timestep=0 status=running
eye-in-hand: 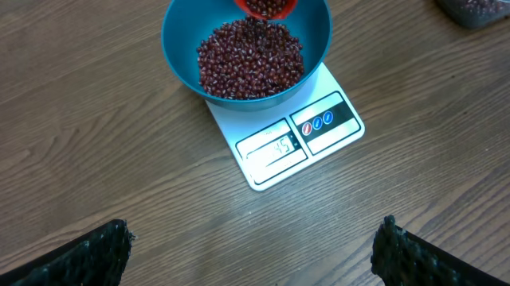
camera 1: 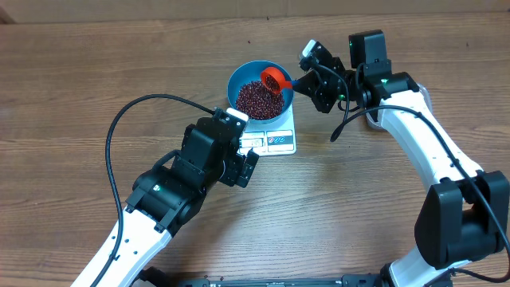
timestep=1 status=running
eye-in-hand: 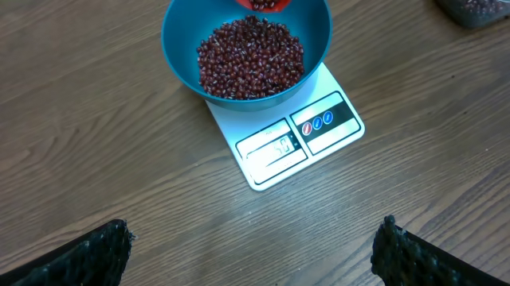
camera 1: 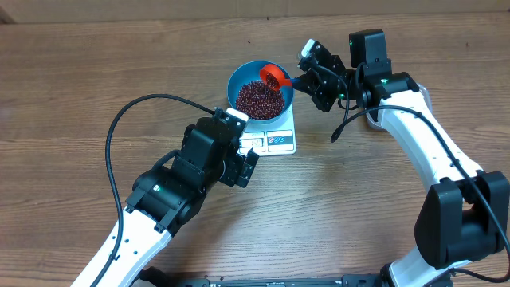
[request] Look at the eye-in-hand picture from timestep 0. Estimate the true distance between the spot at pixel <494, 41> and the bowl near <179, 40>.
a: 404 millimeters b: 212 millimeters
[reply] a: 404 millimeters
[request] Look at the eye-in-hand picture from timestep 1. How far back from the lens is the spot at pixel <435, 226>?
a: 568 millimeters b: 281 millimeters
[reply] b: 281 millimeters
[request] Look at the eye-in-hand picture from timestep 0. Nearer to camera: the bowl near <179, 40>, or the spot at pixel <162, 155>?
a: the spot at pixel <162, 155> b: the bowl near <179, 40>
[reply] b: the bowl near <179, 40>
